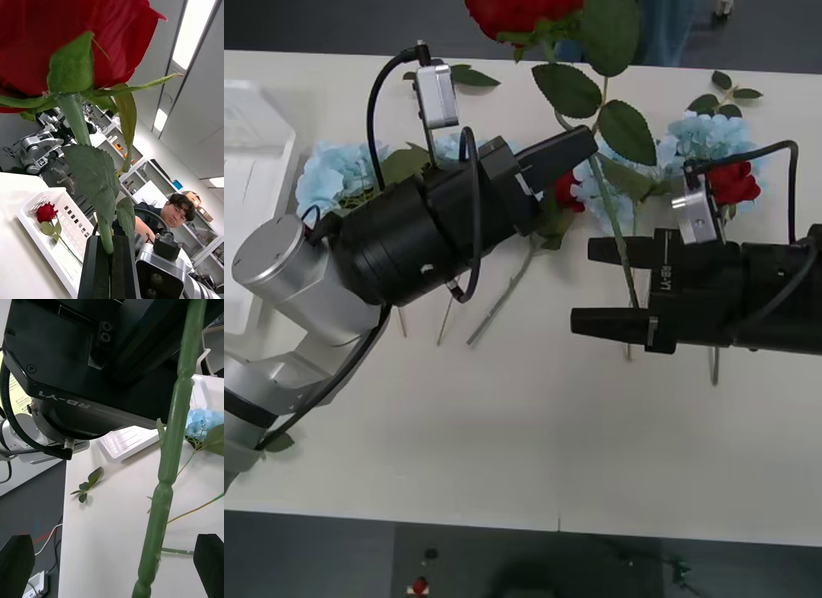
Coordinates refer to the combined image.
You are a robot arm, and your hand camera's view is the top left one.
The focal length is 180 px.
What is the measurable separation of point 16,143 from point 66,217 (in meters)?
2.974

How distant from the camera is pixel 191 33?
2111 millimetres

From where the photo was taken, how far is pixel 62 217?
820 millimetres

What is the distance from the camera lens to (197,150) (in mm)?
4464

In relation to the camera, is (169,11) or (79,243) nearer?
(79,243)

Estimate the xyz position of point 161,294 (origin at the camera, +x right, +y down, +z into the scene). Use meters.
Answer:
(0.043, 0.124, 0.154)

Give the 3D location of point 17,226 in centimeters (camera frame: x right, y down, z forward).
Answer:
(-30.3, 25.0, 58.7)

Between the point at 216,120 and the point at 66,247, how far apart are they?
10.537 feet

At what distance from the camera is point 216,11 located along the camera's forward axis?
1.778 m

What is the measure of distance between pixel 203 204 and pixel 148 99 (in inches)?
139.12

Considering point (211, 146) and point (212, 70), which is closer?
point (212, 70)

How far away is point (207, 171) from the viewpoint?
16.082 ft

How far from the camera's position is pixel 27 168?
2.228 m

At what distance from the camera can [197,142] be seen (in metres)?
4.191

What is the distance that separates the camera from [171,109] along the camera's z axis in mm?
4045

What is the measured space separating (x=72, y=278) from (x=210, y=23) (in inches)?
97.08
